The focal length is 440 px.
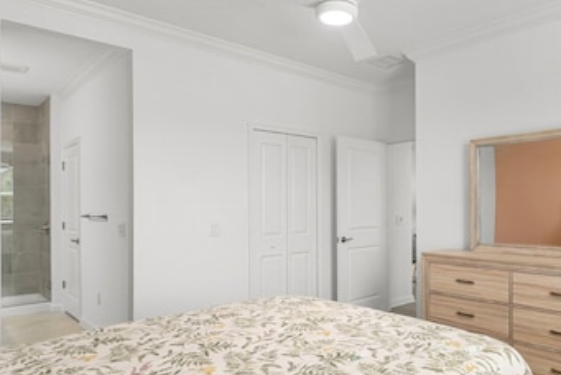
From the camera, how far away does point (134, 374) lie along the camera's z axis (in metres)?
1.47

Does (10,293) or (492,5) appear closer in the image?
(492,5)

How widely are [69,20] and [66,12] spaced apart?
0.05m

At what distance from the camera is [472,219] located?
3242 mm

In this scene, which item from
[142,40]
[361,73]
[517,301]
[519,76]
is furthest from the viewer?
[361,73]

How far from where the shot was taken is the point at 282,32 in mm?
3584

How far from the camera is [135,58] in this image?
3.58 metres

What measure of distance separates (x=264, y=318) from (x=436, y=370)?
94cm

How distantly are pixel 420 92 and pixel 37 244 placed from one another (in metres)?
4.95

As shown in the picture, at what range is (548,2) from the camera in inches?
109

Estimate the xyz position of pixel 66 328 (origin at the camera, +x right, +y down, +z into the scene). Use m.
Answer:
(-2.09, 1.43, 4.85)

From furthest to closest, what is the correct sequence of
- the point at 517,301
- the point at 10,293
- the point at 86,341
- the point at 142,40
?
the point at 10,293, the point at 142,40, the point at 517,301, the point at 86,341

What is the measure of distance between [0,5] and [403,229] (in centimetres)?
408

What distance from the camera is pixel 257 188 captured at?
4120mm

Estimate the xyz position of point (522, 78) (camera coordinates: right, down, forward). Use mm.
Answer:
(1801, -817, 3032)

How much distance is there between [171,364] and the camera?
5.02 feet

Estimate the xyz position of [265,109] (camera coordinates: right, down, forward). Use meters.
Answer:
(-0.10, -0.72, 4.21)

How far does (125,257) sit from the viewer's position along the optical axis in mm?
3671

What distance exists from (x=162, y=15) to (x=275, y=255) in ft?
7.13

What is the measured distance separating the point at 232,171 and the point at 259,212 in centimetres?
45

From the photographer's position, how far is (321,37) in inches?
143

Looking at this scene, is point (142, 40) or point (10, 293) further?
point (10, 293)

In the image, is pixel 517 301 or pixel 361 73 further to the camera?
pixel 361 73
